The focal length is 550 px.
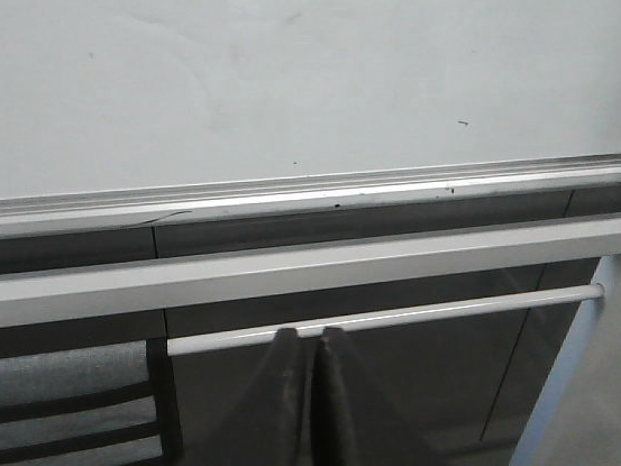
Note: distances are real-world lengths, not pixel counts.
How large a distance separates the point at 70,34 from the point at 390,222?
0.18 metres

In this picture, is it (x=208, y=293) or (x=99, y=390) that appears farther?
(x=99, y=390)

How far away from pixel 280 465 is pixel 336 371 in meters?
0.03

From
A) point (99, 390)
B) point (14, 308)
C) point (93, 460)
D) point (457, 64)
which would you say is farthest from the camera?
point (93, 460)

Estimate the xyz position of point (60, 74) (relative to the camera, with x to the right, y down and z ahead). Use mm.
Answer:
(-99, -63, 219)

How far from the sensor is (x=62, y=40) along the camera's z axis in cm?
21.2

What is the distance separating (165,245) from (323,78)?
4.67 inches

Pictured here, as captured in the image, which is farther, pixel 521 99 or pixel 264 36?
pixel 521 99

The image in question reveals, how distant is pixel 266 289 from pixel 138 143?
10.9cm

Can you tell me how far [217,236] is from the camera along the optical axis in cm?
29.0

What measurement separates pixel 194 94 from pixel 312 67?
0.05 meters

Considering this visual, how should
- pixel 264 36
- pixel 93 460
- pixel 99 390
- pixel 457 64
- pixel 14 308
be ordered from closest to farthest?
pixel 264 36 < pixel 457 64 < pixel 14 308 < pixel 99 390 < pixel 93 460

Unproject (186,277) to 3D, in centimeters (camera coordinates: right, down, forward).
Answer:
(-6.5, 2.3, 29.2)

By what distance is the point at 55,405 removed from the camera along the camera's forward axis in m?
0.33

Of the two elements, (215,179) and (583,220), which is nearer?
(215,179)

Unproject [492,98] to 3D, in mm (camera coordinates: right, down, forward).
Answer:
(89, -66, 270)

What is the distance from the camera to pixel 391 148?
0.28 m

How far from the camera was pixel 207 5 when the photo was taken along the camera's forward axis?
0.21 metres

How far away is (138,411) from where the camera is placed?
348 mm

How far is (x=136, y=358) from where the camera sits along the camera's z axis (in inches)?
12.74

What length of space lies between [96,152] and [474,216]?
0.21 m

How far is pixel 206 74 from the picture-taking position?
23.2cm

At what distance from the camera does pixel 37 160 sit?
0.784ft
